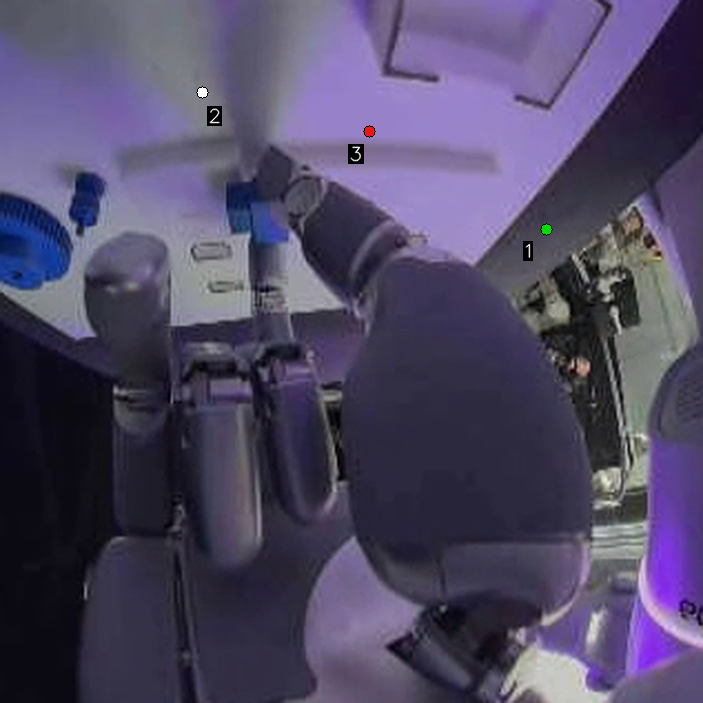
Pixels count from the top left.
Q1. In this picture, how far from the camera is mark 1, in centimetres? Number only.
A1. 21.8

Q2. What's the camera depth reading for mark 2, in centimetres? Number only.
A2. 8.0

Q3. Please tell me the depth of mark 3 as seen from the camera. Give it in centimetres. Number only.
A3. 11.3

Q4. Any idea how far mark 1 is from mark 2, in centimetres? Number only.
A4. 26.2

